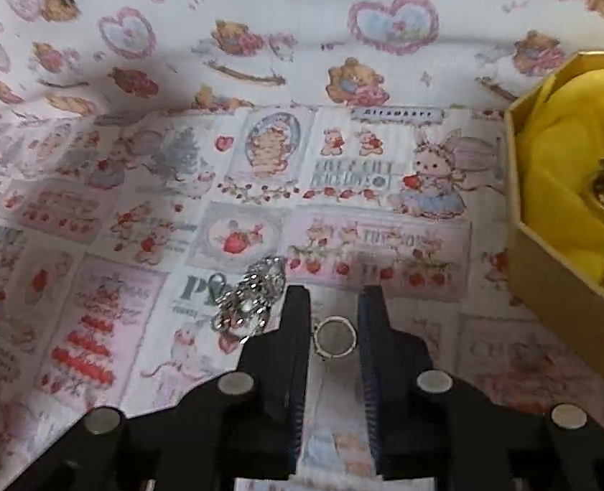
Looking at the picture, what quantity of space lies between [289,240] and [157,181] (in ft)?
0.279

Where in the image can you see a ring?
(335,337)

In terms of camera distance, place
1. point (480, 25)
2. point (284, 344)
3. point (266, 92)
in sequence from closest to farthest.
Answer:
point (284, 344) < point (480, 25) < point (266, 92)

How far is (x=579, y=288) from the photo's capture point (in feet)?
0.329

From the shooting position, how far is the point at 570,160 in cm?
12.4

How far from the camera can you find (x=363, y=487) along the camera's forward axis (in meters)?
0.123

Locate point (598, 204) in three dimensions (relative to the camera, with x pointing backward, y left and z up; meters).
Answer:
(-0.119, -0.096, 0.011)

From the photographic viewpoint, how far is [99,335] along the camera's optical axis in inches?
7.06

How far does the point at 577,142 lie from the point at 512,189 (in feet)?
0.123

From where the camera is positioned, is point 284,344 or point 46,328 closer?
point 284,344

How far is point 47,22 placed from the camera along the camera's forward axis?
0.192 metres

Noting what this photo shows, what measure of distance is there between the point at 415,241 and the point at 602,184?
0.073 metres

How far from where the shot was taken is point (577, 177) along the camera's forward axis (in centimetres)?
12.2

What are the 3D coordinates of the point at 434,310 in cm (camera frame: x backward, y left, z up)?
(-14.7, -4.6, -2.3)

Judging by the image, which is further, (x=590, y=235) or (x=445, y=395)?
(x=590, y=235)

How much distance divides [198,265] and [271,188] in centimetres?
4.7

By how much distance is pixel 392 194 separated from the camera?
176mm

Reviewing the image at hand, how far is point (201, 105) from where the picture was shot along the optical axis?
0.234m
